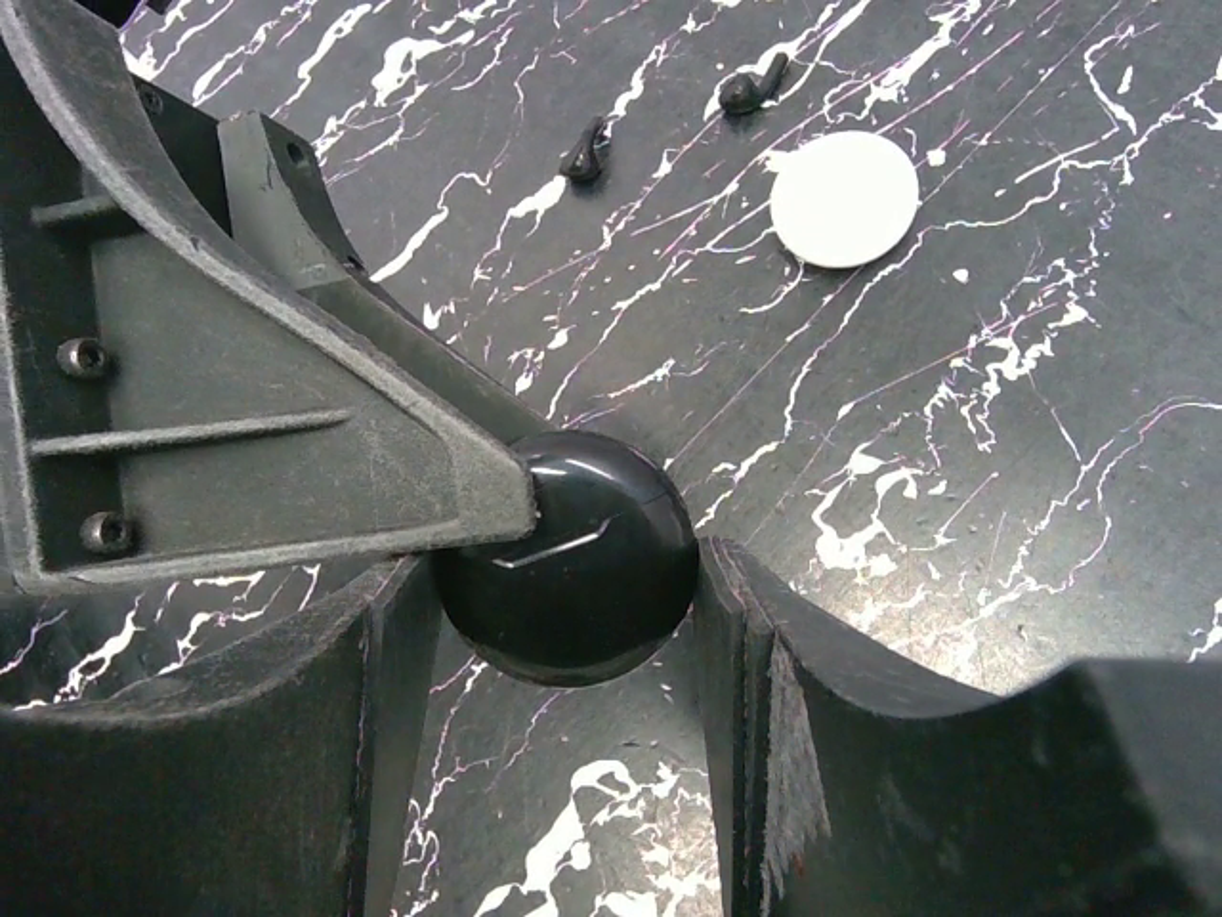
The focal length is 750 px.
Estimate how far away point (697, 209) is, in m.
0.294
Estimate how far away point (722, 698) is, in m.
0.126
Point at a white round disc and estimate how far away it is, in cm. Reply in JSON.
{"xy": [846, 191], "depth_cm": 26.0}
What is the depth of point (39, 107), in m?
0.123
